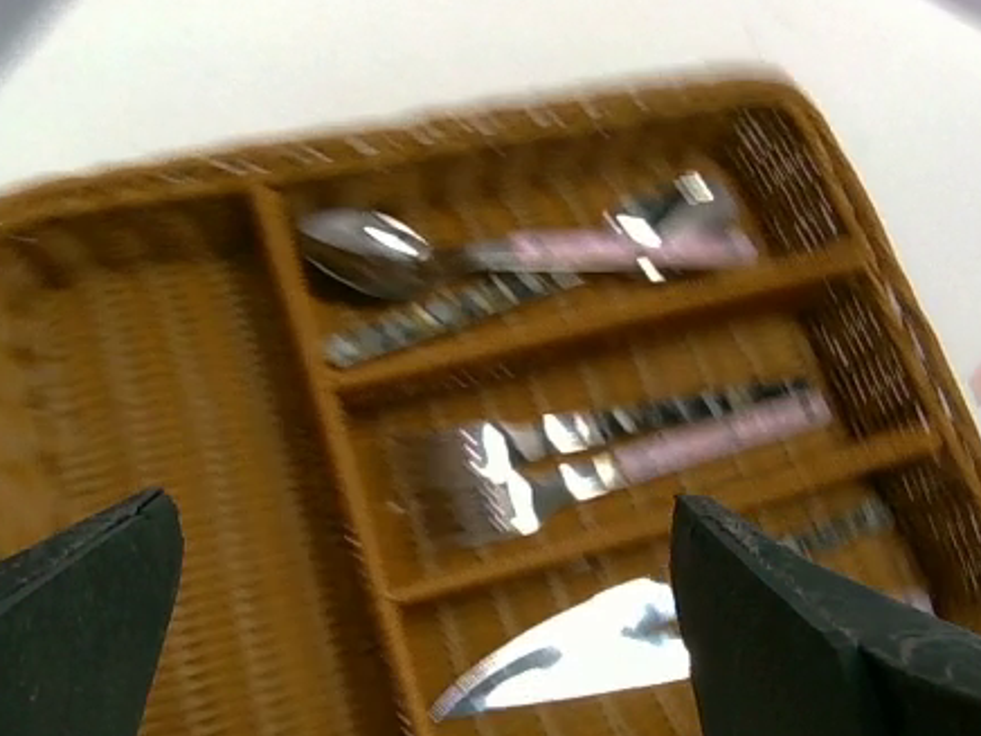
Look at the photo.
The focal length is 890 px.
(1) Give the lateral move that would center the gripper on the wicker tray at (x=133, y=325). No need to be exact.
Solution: Left by 13 centimetres
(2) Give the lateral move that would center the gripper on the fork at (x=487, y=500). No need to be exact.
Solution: Right by 2 centimetres
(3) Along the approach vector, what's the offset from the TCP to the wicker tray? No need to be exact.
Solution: 18 centimetres
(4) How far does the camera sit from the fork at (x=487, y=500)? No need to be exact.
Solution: 38 centimetres
